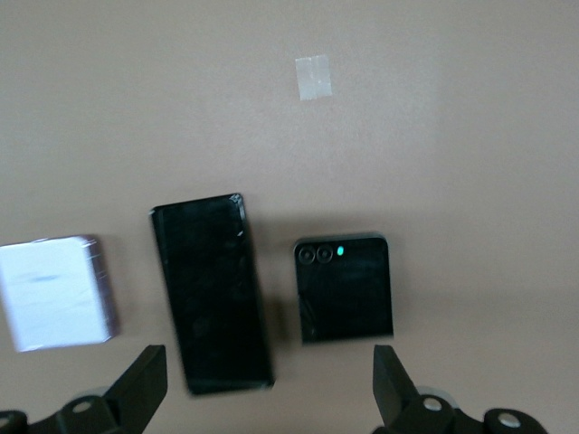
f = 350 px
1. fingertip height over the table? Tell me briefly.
To bring its tips level with the table, the hand must descend 11.7 centimetres.
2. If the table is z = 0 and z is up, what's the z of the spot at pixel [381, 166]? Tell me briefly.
The spot at pixel [381, 166] is 0.0 centimetres above the table.
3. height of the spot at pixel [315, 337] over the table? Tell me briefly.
Measured up from the table, the spot at pixel [315, 337] is at 1.6 centimetres.
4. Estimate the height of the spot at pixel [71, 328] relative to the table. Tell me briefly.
Measured up from the table, the spot at pixel [71, 328] is at 1.8 centimetres.
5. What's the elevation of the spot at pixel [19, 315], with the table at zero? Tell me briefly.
Relative to the table, the height of the spot at pixel [19, 315] is 1.7 centimetres.
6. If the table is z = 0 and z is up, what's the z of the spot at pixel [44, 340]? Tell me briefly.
Relative to the table, the height of the spot at pixel [44, 340] is 1.8 centimetres.
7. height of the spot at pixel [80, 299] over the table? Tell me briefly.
The spot at pixel [80, 299] is 1.8 centimetres above the table.
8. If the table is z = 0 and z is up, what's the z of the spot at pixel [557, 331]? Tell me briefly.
Relative to the table, the height of the spot at pixel [557, 331] is 0.0 centimetres.
